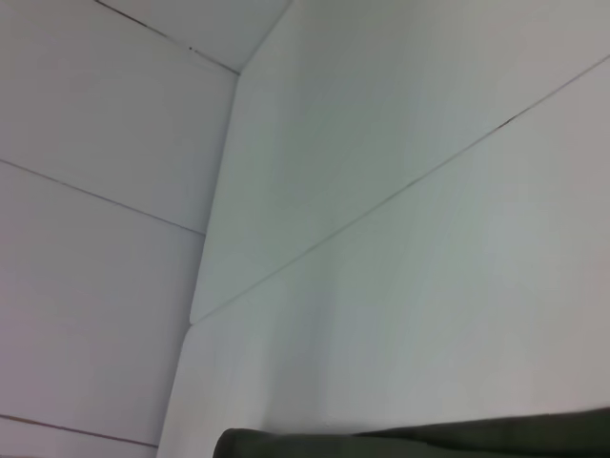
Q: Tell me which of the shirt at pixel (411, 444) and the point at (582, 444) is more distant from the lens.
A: the shirt at pixel (411, 444)
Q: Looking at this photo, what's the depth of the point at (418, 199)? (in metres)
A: 0.526 m
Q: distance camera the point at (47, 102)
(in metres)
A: 1.047 m
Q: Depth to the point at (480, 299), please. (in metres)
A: 0.415 m
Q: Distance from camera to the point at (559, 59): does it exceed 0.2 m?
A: yes
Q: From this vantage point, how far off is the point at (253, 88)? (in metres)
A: 1.172 m
